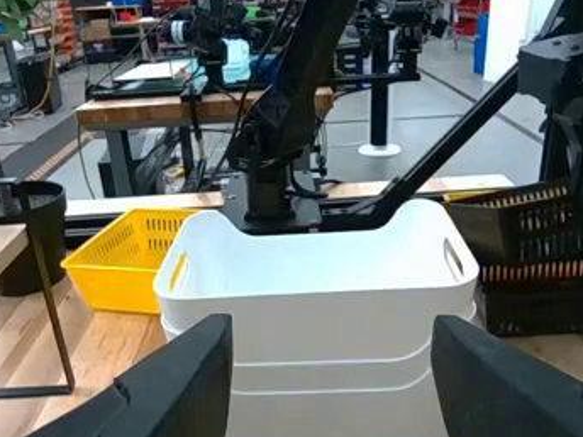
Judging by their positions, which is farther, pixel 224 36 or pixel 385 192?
pixel 224 36

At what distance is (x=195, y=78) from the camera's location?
1.837 m

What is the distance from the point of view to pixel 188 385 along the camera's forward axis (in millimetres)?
73

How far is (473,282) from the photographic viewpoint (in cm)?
31.4

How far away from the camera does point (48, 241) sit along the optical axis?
0.600m

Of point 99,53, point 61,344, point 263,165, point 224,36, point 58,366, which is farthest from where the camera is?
point 99,53

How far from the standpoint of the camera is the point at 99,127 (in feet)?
5.669

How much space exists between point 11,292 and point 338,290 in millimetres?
446

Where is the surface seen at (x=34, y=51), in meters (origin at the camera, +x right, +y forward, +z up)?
(-2.158, 4.661, 1.397)

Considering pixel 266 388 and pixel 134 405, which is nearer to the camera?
pixel 134 405

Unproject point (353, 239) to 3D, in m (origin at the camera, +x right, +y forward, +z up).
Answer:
(0.049, 0.440, -0.017)

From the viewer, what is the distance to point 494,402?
8.1 centimetres

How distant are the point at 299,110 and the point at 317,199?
13.8 cm

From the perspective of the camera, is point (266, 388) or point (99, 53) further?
point (99, 53)

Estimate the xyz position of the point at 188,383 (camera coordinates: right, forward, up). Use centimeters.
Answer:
(-1.4, 7.3, -2.2)

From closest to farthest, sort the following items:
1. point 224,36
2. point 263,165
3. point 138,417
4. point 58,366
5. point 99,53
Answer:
point 138,417 < point 58,366 < point 263,165 < point 224,36 < point 99,53

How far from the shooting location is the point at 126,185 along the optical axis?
6.043 ft

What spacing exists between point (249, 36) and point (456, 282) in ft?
5.062

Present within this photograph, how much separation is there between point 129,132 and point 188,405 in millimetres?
1950

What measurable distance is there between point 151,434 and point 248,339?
0.272 metres

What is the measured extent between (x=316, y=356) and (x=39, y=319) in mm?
352

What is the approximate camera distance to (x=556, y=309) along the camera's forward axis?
1.489 feet

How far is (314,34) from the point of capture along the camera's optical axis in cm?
59.8
